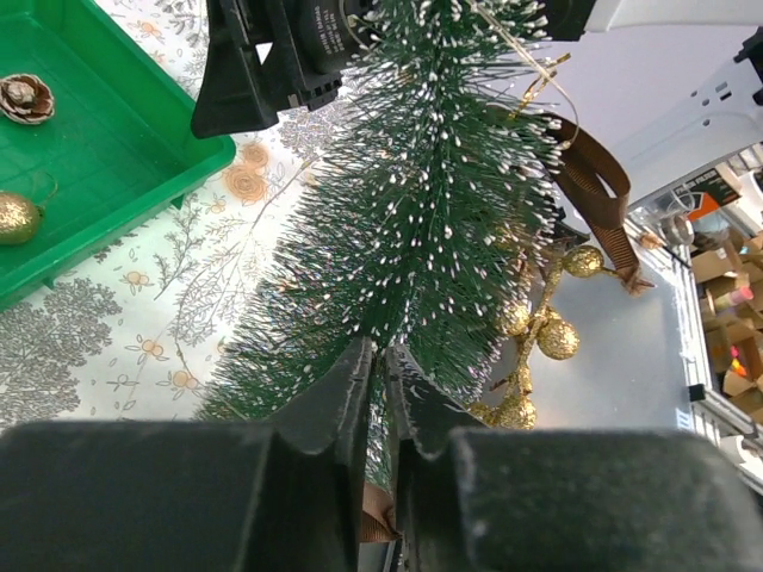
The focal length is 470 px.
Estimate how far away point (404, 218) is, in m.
0.150
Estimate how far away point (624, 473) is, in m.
0.032
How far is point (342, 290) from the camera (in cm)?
16.0
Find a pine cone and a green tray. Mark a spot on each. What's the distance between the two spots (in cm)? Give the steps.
Pine cone: at (28, 101), depth ≈ 36.4 cm
Green tray: at (121, 151), depth ≈ 42.0 cm
Offset in the image plane ≈ 4.8 cm
Depth offset = 42.0 - 36.4 = 5.6 cm
Total distance = √(offset in the image plane² + depth offset²) = √(4.8² + 5.6²) = 7.4 cm
